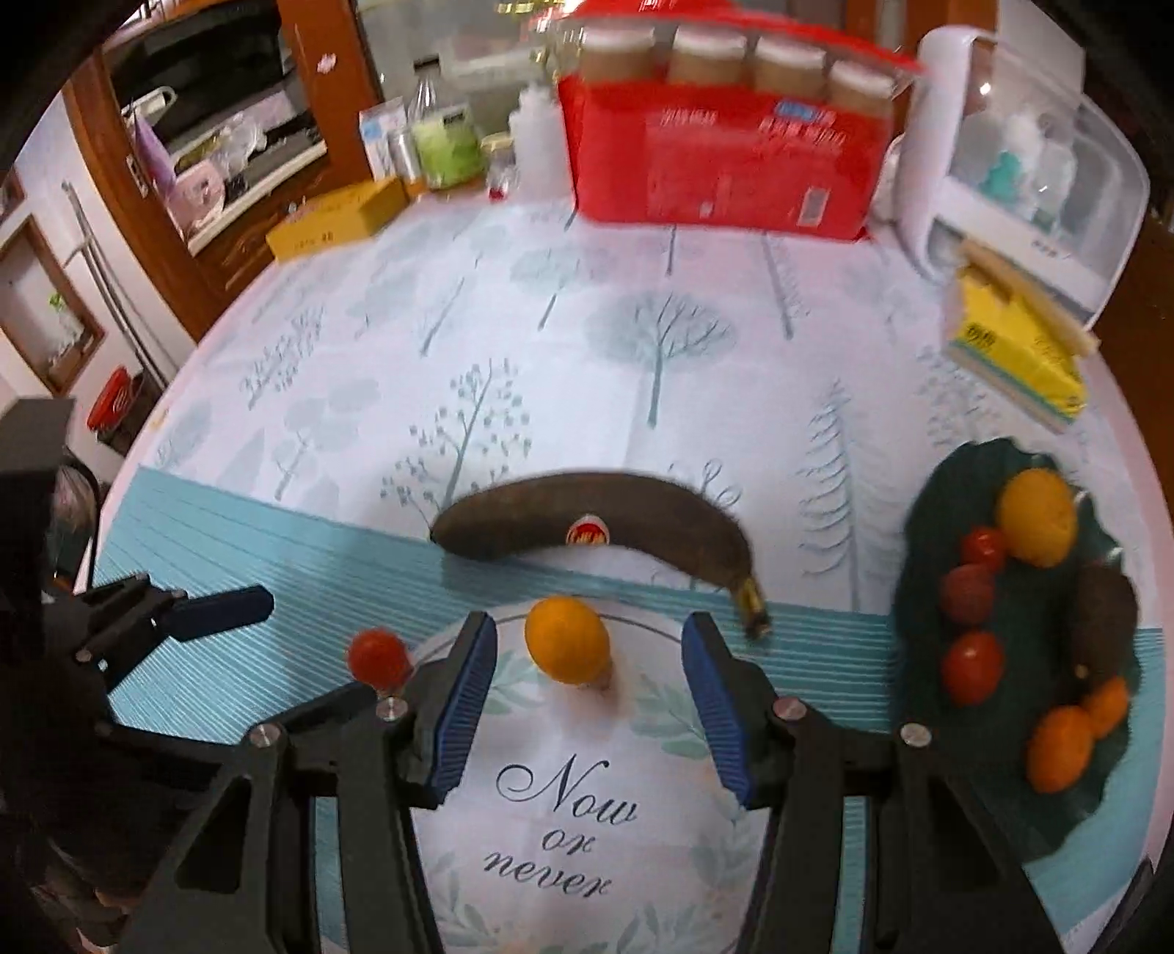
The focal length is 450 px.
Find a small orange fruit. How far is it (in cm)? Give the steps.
Location: (568, 638)
Edges: (568, 596), (568, 685)
Apparent size = 685 - 596 = 89 px
Physical size ~ 3.4 cm
Distance from the camera = focal length * physical size / apparent size = 450 * 3.4 / 89 = 17.2 cm
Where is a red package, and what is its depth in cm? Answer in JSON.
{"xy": [726, 155], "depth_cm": 26.4}
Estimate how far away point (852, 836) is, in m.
0.127
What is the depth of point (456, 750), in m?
0.077
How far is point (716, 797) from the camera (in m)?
0.146
